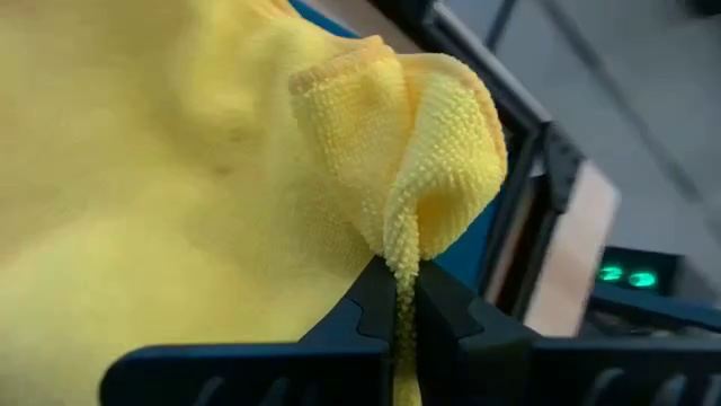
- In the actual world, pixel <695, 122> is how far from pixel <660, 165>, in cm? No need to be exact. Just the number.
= 54
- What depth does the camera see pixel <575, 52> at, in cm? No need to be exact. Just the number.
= 163
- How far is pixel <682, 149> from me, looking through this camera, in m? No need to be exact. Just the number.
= 2.16
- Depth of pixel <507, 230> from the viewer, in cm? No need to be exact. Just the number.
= 31
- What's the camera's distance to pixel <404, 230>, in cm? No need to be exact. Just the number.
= 9
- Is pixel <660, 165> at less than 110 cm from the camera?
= Nope
